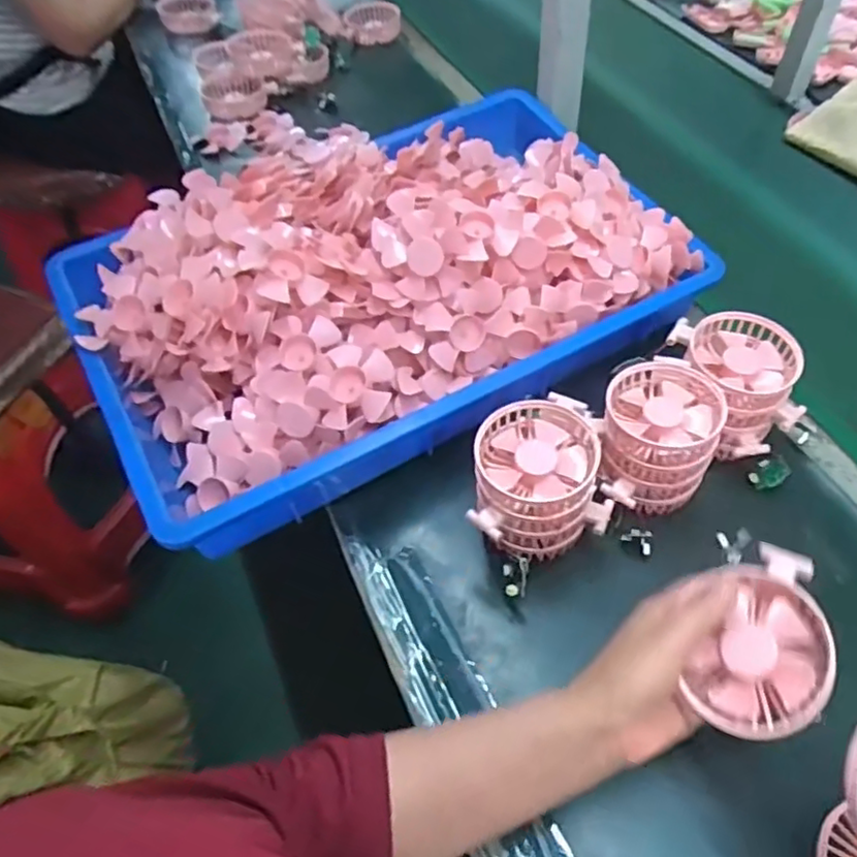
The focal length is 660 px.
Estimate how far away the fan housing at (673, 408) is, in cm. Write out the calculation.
Edges: (604, 414), (727, 414)
Actual size ≈ 9.7 cm
Size in the image = 727 - 604 = 123 px
Depth = focal length · actual size / size in the image = 660 · 9.7 / 123 = 52.0 cm
